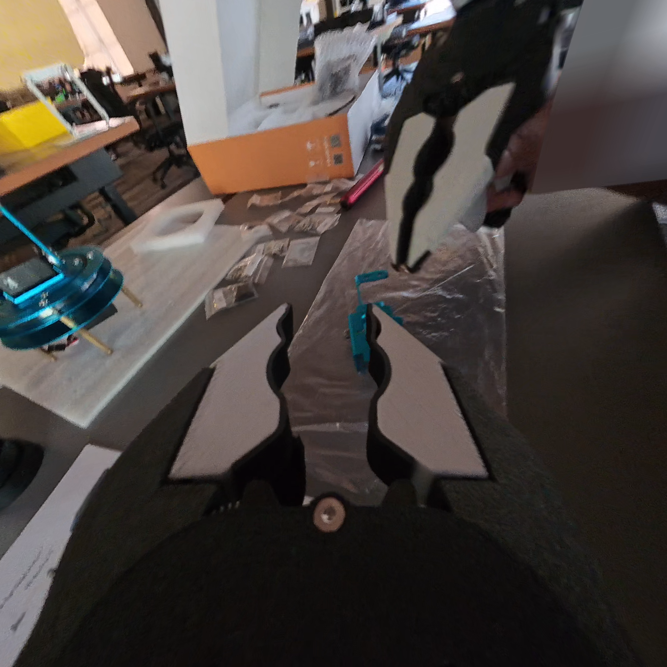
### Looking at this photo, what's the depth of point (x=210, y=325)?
Around 30.2 cm.

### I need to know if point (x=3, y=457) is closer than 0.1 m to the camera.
No.

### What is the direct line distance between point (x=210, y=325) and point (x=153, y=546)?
Around 27.5 cm.

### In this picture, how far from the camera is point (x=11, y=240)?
Around 84.3 cm.

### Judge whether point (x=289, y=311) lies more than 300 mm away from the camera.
No.

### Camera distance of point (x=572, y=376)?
Around 19.3 cm.

